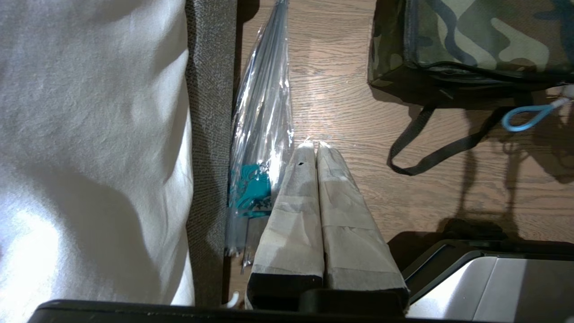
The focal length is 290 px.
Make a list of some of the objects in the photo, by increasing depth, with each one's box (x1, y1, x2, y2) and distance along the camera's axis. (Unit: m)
white bed sheet: [0, 0, 194, 322]; 0.165 m
camouflage bag: [368, 0, 574, 175]; 0.433 m
clear plastic umbrella: [226, 0, 293, 266]; 0.554 m

